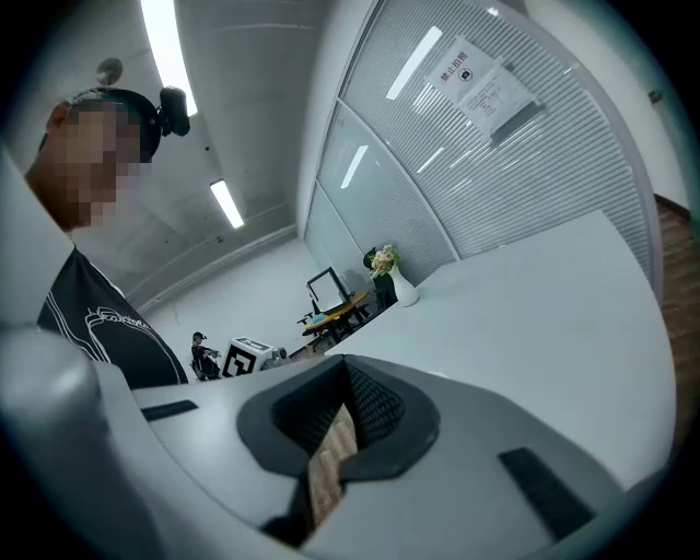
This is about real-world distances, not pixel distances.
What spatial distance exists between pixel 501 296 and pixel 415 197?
93.6 centimetres

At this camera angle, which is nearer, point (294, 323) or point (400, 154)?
point (400, 154)

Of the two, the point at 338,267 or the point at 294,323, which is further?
the point at 294,323

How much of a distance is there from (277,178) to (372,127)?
117.20 inches

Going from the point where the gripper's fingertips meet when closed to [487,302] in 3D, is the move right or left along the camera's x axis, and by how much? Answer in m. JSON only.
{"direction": "right", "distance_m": 0.429}

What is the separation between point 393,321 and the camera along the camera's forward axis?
2.465 ft

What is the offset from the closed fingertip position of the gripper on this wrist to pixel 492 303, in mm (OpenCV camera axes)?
(430, 25, 286)

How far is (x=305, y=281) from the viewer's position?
13.517 ft

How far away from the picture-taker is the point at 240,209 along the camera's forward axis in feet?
10.985

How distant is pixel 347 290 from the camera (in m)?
3.182

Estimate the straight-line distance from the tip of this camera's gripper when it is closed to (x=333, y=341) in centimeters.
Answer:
352.4

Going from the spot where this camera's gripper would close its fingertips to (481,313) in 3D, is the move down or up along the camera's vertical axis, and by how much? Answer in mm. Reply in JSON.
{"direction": "down", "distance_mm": 51}

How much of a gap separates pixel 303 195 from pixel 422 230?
2293 millimetres

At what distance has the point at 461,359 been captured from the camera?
0.997ft

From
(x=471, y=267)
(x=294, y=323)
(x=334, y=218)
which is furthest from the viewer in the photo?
(x=294, y=323)

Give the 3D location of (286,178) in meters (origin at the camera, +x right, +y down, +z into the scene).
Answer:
(-1.318, -2.062, 3.047)

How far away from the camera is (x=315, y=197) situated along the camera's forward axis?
2.400 m

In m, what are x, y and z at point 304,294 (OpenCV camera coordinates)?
(-1.108, 0.446, 4.038)

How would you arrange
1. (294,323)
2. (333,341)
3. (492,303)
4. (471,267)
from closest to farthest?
(492,303) → (471,267) → (333,341) → (294,323)

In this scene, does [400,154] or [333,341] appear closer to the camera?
[400,154]

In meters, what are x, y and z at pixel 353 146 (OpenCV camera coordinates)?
(0.045, -1.195, 1.273)

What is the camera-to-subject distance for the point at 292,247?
13.930ft

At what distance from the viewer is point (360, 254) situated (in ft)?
6.945

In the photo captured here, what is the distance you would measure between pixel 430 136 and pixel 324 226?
2129 mm

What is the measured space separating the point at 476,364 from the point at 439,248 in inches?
40.23

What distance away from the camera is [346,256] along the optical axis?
8.183 feet

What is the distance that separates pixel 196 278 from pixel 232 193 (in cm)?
215.0
